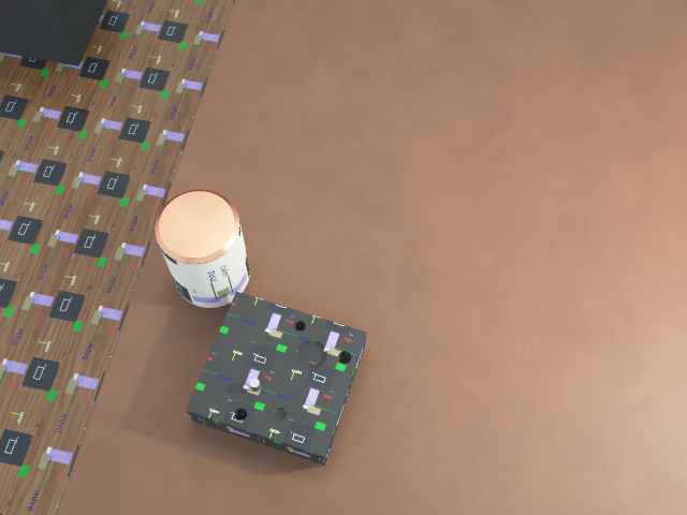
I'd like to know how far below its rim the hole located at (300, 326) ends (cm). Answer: About 1.4 centimeters.
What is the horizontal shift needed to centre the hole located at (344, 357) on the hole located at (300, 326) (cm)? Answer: About 5.1 centimeters.
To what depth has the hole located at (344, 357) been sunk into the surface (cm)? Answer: About 1.1 centimeters.
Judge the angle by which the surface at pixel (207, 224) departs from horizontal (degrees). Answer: About 0 degrees.
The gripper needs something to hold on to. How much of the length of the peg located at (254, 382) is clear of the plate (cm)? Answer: About 1.3 centimeters.
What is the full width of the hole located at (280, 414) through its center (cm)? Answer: About 1.2 centimeters.
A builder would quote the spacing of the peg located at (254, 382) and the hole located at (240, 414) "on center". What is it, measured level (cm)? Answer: About 2.7 centimeters.
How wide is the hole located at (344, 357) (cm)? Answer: About 1.2 centimeters.
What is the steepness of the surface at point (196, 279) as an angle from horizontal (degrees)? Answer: About 90 degrees.
